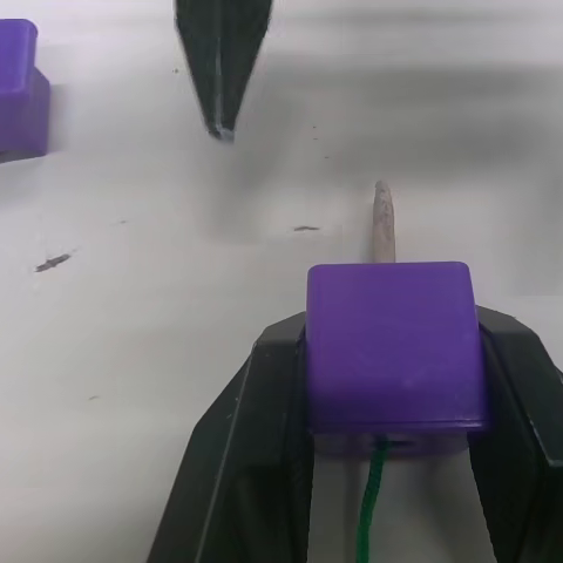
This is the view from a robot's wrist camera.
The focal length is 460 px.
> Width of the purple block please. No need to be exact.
28 mm
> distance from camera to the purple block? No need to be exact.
74 mm
